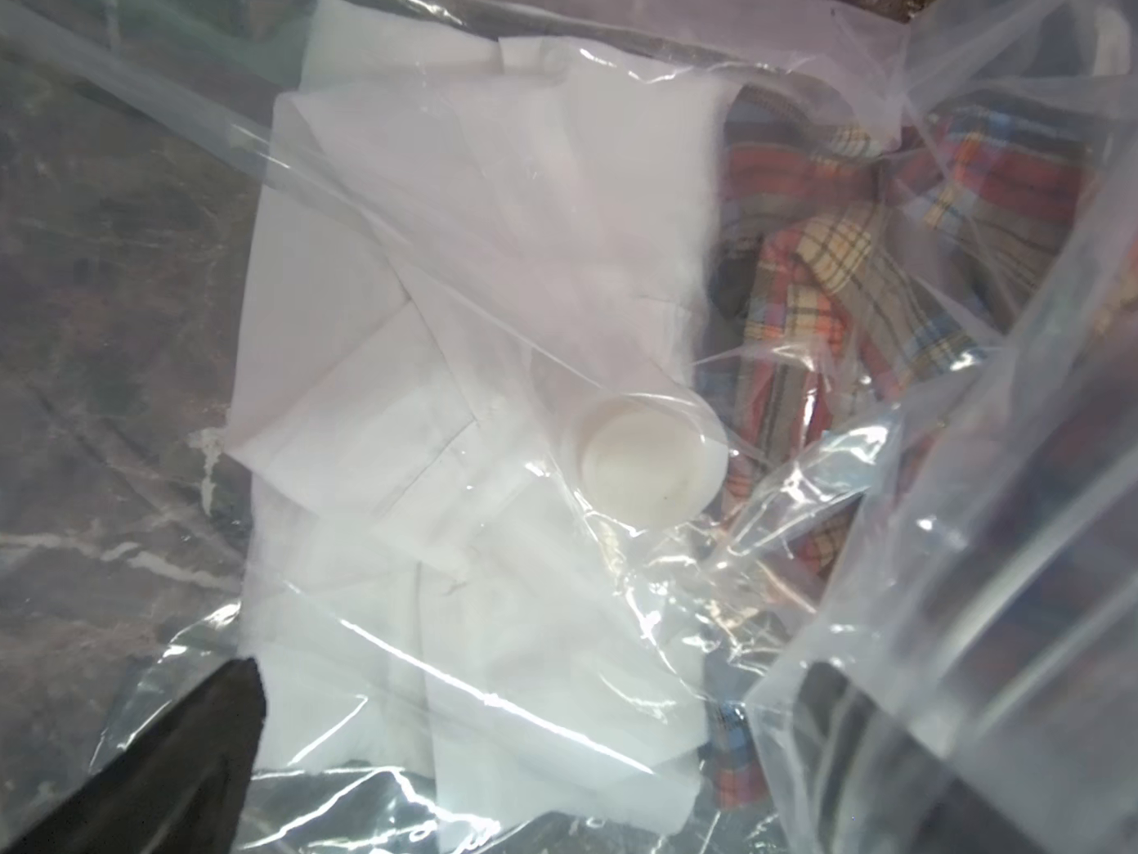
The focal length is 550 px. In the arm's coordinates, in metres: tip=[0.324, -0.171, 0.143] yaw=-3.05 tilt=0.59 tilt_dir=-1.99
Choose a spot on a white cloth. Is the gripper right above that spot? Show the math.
White cloth: pixel (525, 159)
Spot straight below the gripper: (434, 533)
Error right in the picture ≈ 0.036 m
Error up in the picture ≈ 0.140 m
Picture right, in the arm's axes = (cos(yaw), sin(yaw)) = (cos(-3.05), sin(-3.05)) = (-0.996, -0.091)
Picture up, in the arm's axes = (-sin(yaw), cos(yaw)) = (0.091, -0.996)
Move = error right × picture right + error up × picture up = 0.036 × (-0.996, -0.091) + 0.140 × (0.091, -0.996) = (-0.023, -0.143) m
Target = tip + move = (0.324, -0.171) + (-0.023, -0.143) = (0.301, -0.314) m
Length of the move = √((-0.023)² + (-0.143)²) = 0.145 m
Lined up (within 0.02 m)? 0.145 ≥ 0.02, so no
